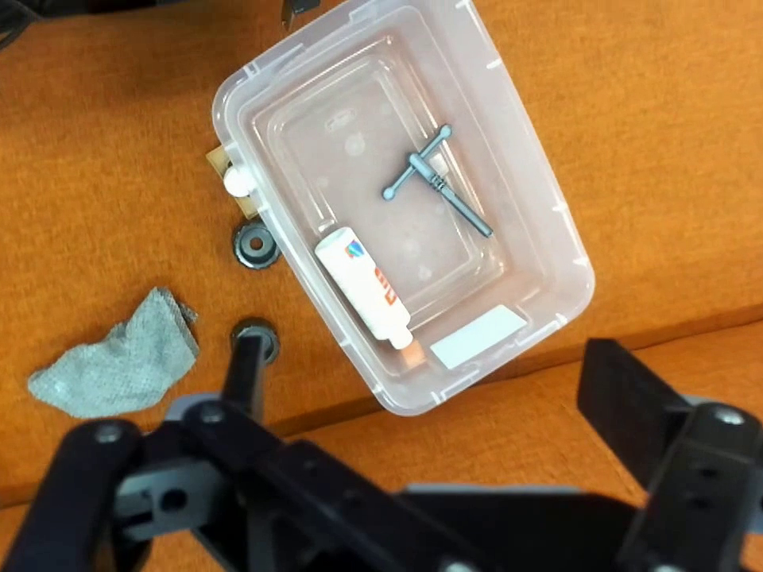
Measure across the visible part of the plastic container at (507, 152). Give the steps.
Actual size ~ 28.2 cm
Opposite edges: (283, 256), (535, 135)
Apparent size = sqrt((535 - 283)**2 + (256 - 135)**2) = 280 px
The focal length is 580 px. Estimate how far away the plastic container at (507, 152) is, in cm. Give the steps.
Distance from the camera = focal length * actual size / apparent size = 580 * 28.2 / 280 = 58.4 cm
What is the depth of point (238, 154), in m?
0.554
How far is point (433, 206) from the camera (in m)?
0.727
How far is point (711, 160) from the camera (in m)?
0.789
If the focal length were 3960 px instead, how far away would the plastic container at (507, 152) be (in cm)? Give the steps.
Distance from the camera = focal length * actual size / apparent size = 3960 * 28.2 / 280 = 398.8 cm
